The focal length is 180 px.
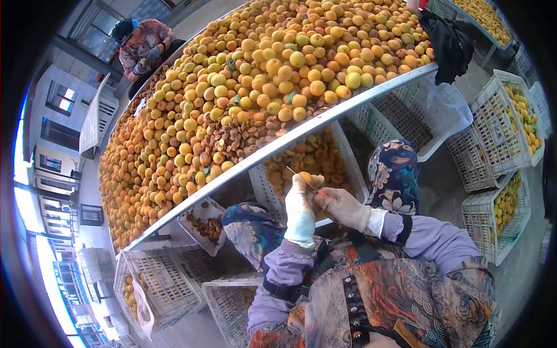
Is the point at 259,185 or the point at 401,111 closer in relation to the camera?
the point at 259,185

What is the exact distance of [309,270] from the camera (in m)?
0.366

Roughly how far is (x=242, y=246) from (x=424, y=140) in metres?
0.960

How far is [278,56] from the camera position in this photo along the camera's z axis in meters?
0.449

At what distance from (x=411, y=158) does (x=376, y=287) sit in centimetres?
27.8

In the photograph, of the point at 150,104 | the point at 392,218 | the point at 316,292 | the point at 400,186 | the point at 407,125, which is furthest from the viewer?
the point at 407,125

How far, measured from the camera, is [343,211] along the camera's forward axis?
0.313 meters

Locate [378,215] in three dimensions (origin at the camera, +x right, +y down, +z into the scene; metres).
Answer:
(0.175, 0.071, 0.302)

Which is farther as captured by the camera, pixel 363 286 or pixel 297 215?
pixel 297 215

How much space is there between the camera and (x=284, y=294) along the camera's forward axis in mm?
301

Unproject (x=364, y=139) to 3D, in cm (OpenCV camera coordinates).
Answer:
(38.4, -18.9, 80.5)

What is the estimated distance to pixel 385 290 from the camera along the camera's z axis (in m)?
0.205

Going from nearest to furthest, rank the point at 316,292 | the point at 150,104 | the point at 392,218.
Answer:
1. the point at 316,292
2. the point at 392,218
3. the point at 150,104

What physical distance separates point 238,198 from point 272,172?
1.173ft

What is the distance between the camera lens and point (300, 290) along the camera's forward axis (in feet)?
1.006

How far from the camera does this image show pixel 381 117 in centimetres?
55.8

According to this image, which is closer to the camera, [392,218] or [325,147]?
[392,218]

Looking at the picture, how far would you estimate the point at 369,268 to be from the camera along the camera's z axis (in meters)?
0.274

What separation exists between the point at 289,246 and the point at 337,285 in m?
0.119

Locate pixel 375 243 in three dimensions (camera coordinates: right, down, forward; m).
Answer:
(0.208, 0.151, 0.358)

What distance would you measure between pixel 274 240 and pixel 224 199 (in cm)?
67.4

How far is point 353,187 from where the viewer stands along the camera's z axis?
2.210ft

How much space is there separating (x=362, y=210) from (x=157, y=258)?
0.888 meters
